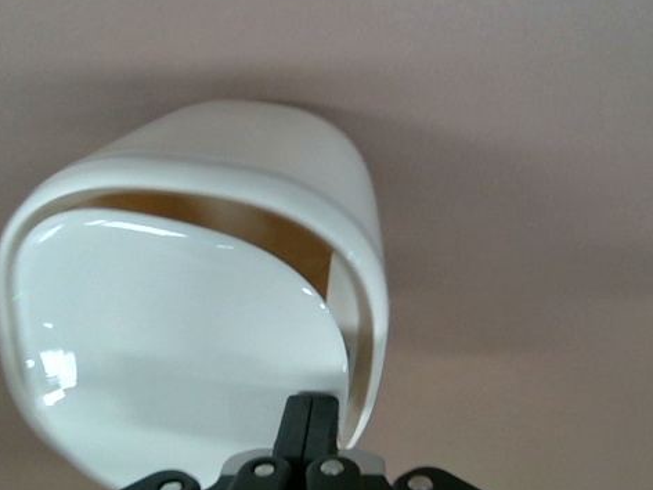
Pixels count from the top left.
Question: How far from the camera would you say the point at <346, 97> is? Use centimetres. Roughly is fine.
Answer: 26 centimeters

Question: From this vantage point, how far off is the point at <375, 86>? Use centimetres. Roughly is fine.
Answer: 26 centimeters

Question: Tell me the distance from the viewpoint to the point at <175, 475>. Use centimetres. Roughly is fine.
Answer: 11 centimeters

